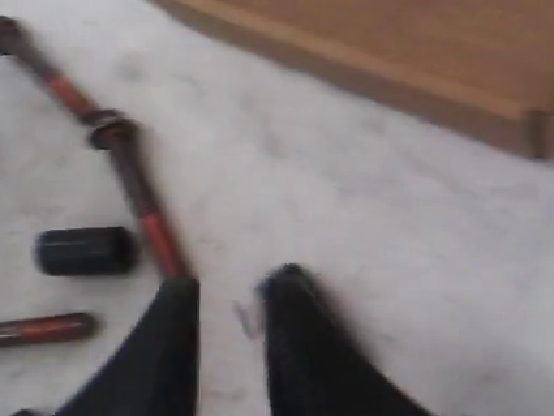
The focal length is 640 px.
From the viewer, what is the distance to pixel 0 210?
9.67 inches

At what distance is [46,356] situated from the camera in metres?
0.226

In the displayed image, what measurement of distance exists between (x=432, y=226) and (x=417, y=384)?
4.5 cm

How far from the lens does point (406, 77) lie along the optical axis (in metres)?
0.169

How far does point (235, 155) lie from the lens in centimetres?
22.3

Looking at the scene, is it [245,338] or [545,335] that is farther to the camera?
[245,338]

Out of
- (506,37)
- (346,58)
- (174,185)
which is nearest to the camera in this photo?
(346,58)

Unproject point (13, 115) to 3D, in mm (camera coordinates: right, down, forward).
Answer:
(-108, -38, 255)

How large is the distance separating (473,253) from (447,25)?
7.4 cm

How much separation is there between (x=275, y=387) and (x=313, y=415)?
3.1 cm

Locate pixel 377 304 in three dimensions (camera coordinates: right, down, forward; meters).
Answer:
(0.030, 0.028, 0.198)

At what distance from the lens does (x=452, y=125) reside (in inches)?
7.66

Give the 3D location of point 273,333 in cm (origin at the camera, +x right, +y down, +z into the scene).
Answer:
(-0.1, 2.0, 10.7)

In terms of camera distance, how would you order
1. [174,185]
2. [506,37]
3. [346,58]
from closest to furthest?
[346,58]
[506,37]
[174,185]

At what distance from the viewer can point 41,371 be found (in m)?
0.225

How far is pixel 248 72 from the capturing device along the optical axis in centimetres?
22.9

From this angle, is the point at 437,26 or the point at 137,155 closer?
the point at 437,26

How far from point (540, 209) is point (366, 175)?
0.050 metres

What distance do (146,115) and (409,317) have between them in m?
0.118

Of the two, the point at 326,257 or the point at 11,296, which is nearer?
the point at 326,257

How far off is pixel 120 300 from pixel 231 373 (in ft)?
0.155

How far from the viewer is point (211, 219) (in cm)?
21.9

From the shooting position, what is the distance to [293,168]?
0.215 m
